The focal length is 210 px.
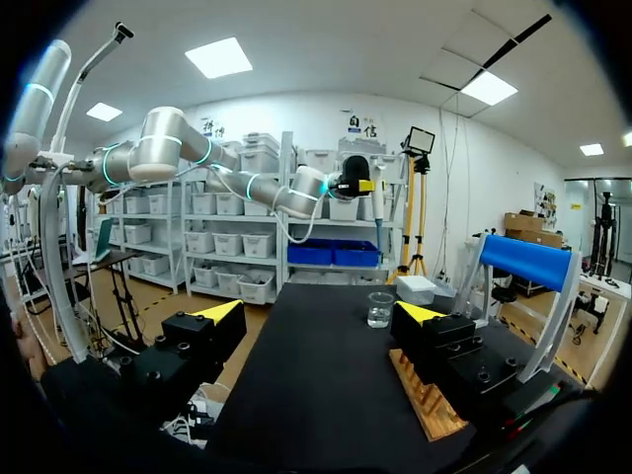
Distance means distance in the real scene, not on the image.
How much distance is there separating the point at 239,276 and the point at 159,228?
1.757 meters

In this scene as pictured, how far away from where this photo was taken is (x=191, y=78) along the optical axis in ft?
5.469

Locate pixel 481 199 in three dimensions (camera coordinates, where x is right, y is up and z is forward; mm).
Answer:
(2388, 453, 2389)

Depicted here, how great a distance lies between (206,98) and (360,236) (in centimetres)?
291.0

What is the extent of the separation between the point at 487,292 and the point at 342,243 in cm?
194.4

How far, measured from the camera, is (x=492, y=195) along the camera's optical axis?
93.42 inches

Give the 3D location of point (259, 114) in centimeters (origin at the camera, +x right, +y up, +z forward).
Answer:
(-80.0, 152.6, 234.5)

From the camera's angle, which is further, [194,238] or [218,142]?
[218,142]

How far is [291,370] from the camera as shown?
0.333m

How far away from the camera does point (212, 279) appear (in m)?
2.079

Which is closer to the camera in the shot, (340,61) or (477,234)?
(340,61)

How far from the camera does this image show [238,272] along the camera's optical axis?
2.216 meters

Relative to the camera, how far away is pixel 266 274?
2141 mm

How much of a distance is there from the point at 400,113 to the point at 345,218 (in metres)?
1.733

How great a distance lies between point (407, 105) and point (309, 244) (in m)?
2.272

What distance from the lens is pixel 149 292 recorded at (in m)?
1.880

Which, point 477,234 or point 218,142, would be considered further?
point 218,142

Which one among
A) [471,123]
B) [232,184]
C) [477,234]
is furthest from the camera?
[471,123]

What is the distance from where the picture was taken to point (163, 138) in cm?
34.7

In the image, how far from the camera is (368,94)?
228.8 cm

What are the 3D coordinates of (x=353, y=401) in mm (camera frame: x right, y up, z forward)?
(54, -282, 255)

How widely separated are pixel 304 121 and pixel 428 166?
60.96 inches

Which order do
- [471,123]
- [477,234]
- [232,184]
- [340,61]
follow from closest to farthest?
1. [232,184]
2. [340,61]
3. [477,234]
4. [471,123]
